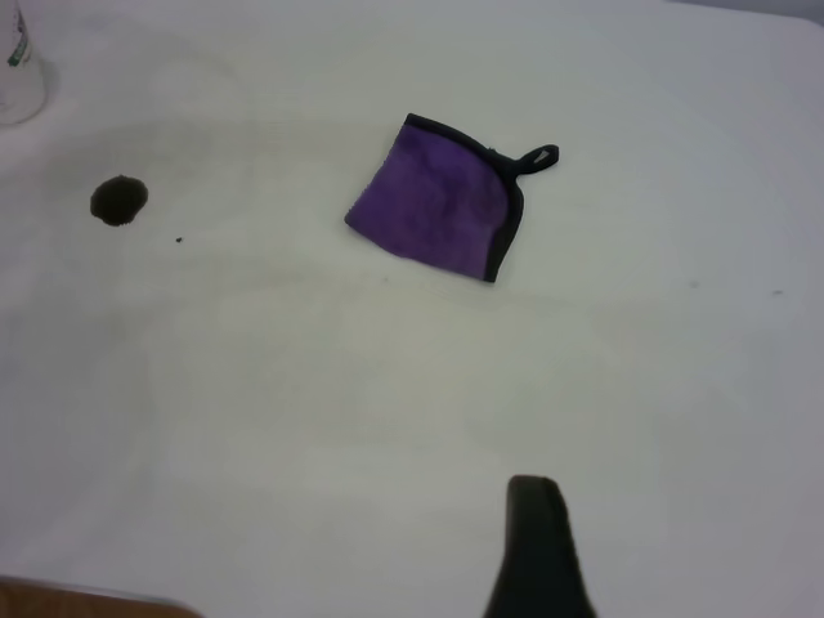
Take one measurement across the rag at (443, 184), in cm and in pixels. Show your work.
Physical size ~ 11.4 cm
Edge pixels: (387, 154), (519, 224)
Size in pixels = sqrt((519 - 387)**2 + (224 - 154)**2) = 149 px
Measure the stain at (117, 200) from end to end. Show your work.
Physical size ~ 4.1 cm
Edge pixels: (102, 219), (135, 178)
Size in pixels = sqrt((135 - 102)**2 + (219 - 178)**2) = 53 px
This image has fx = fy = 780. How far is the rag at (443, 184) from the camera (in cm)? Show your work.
Depth = focal length * physical size / size in pixels = 780 * 11.4 / 149 = 59.7 cm
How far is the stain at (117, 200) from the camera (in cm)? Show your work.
Depth = focal length * physical size / size in pixels = 780 * 4.1 / 53 = 60.3 cm
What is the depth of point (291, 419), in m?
0.503
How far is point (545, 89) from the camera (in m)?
0.659
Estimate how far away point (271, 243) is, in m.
0.572
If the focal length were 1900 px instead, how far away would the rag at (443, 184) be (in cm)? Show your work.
Depth = focal length * physical size / size in pixels = 1900 * 11.4 / 149 = 145.4 cm
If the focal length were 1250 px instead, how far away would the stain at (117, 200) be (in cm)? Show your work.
Depth = focal length * physical size / size in pixels = 1250 * 4.1 / 53 = 96.7 cm
